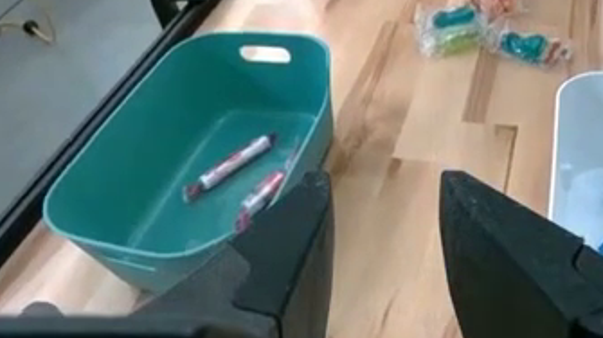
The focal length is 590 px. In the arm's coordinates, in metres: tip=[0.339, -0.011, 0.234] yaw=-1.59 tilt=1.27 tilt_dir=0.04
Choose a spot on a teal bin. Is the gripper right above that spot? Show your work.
Teal bin: at (143, 187)
Where the gripper would land: below the image
Gap right in the image ≈ -0.201 m
Gap up in the image ≈ 0.234 m
Image right, in the arm's axes = (cos(yaw), sin(yaw)) = (cos(-1.59), sin(-1.59)) = (-0.019, -1.000)
Image up, in the arm's axes = (-sin(yaw), cos(yaw)) = (1.000, -0.019)
Move = gap right × image right + gap up × image up = -0.201 × (-0.019, -1.000) + 0.234 × (1.000, -0.019) = (0.238, 0.197) m
Goal = tip + move = (0.339, -0.011) + (0.238, 0.197) = (0.577, 0.186) m
Distance to move = √(0.238² + 0.197²) = 0.309 m
Lined up (within 0.02 m)? 0.309 ≥ 0.02, so no
